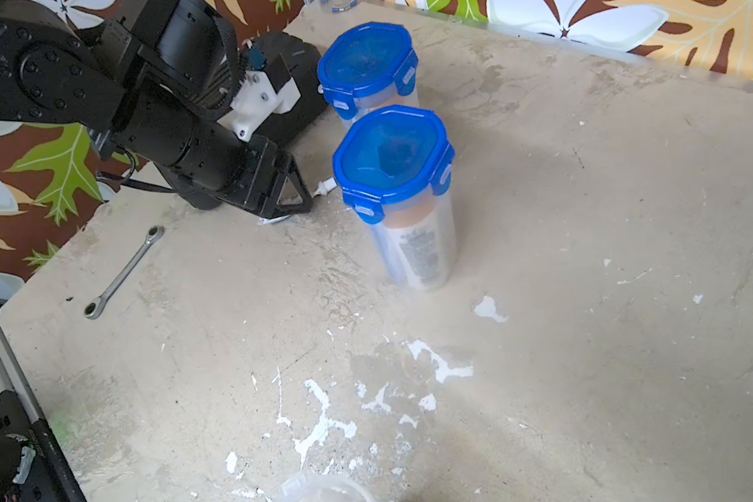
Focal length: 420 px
- Estimate how far from the lens the wrench is. Use inches. Roughly is fine. Tell me briefly.
- 21 inches.
- Estimate how far from the lens the blue lid @ (x=393, y=157) is. Use inches. Roughly is fine. Tell me briefly.
- 12 inches.
- What width must the gripper clear to close on the blue lid @ (x=393, y=157) in inches? Roughly is fine. Tell me briefly.
- Around 3 inches across.
